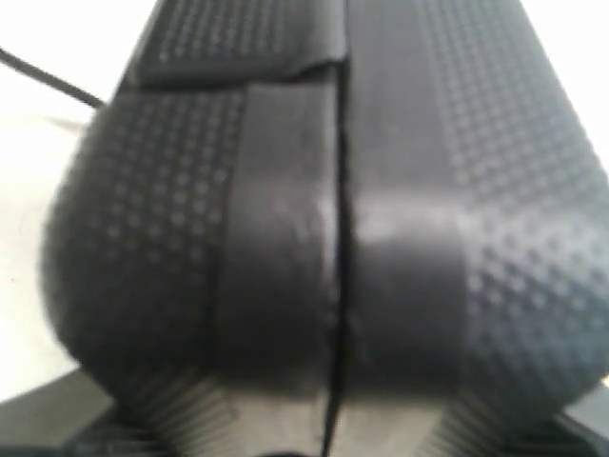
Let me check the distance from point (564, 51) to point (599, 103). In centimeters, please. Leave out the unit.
5.7
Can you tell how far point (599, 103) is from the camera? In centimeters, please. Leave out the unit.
42.5
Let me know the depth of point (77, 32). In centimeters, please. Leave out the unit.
29.8
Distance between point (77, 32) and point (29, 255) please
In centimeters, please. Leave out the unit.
15.7
